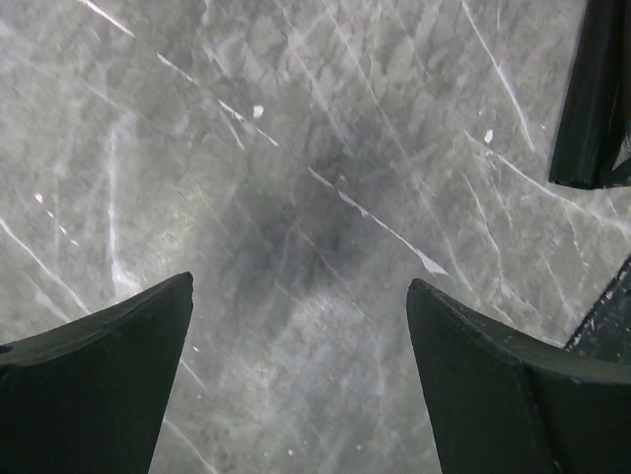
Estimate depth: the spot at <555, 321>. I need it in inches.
Approximately 10.3 inches.
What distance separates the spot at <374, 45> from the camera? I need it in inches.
Approximately 8.8 inches.
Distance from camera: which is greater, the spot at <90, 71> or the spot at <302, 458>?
The spot at <302, 458>.
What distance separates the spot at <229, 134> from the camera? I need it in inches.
Approximately 8.6 inches.
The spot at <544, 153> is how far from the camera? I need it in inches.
Approximately 9.7 inches.
